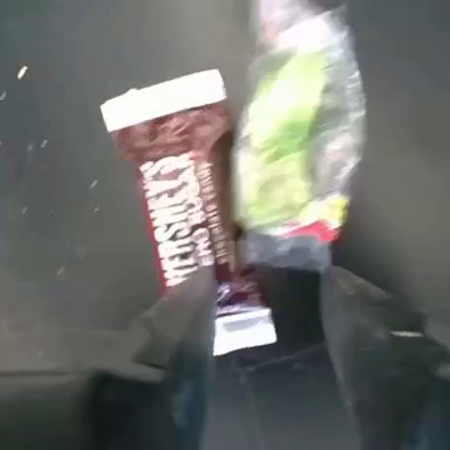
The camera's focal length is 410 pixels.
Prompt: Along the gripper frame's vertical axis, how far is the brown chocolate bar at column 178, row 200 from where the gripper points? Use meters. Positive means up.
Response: 0.023

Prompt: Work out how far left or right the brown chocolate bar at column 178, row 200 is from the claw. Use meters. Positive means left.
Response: 0.023

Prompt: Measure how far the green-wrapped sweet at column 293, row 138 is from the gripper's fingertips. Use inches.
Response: 1.6

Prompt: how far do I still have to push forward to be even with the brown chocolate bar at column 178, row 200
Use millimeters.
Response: 6

